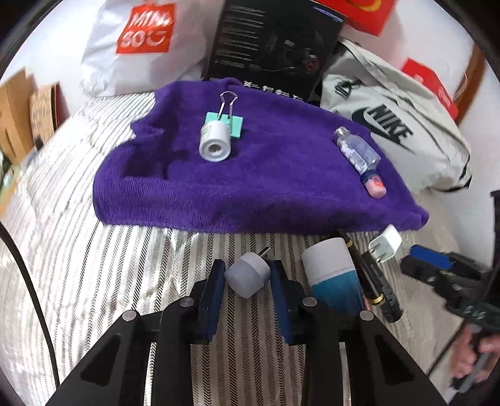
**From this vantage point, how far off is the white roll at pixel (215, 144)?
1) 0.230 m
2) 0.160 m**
2) 0.160 m

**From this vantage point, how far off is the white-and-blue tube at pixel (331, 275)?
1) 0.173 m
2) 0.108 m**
2) 0.108 m

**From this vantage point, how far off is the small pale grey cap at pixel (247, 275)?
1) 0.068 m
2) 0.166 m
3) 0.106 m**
3) 0.106 m

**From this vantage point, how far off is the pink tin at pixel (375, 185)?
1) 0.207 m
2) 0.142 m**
1) 0.207 m

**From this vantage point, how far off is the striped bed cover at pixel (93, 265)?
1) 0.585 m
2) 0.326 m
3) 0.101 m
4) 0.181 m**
3) 0.101 m

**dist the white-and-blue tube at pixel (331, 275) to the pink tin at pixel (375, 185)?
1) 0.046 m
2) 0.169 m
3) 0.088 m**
2) 0.169 m

